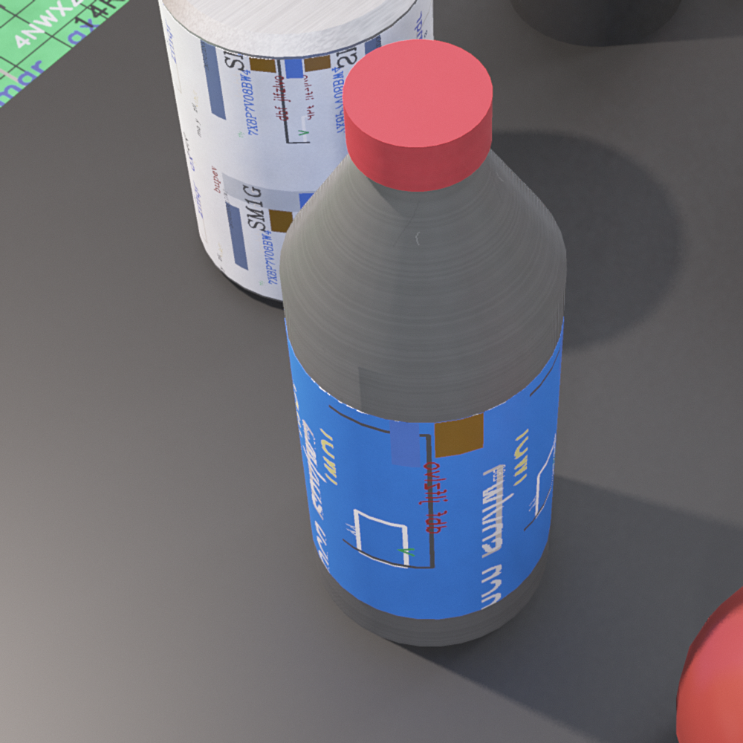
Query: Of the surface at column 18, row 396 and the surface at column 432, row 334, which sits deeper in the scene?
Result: The surface at column 18, row 396
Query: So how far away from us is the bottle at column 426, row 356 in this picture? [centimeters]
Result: Around 40.0cm
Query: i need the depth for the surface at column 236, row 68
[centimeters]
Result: Around 48.9cm
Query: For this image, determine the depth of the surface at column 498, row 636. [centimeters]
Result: Around 50.0cm
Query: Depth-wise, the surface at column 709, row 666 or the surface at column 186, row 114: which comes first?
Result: The surface at column 709, row 666
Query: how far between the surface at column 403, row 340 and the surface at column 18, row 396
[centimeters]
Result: Around 19.0cm
